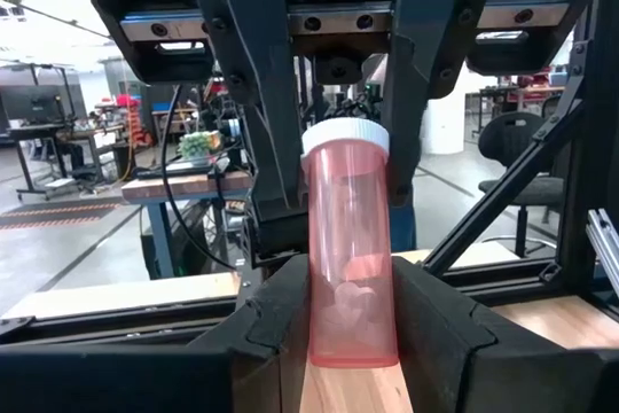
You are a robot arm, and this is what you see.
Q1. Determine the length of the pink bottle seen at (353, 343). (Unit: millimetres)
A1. 68 mm

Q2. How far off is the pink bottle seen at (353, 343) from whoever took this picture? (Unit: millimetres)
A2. 88 mm

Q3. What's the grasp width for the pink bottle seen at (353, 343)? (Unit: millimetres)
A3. 21 mm

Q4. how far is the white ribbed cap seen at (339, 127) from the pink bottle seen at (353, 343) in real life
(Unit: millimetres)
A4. 59 mm

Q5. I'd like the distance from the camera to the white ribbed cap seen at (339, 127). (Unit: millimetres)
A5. 109 mm

